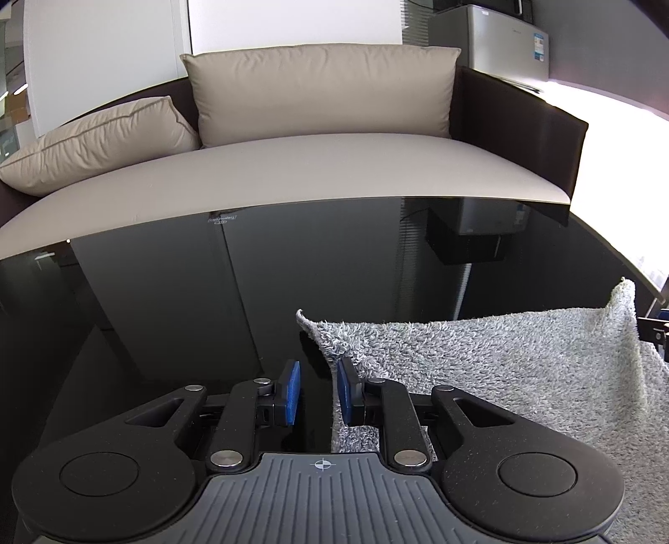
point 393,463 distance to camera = 61 millimeters
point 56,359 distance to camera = 202 millimeters
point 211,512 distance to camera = 45 millimeters
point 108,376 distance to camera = 190 millimeters
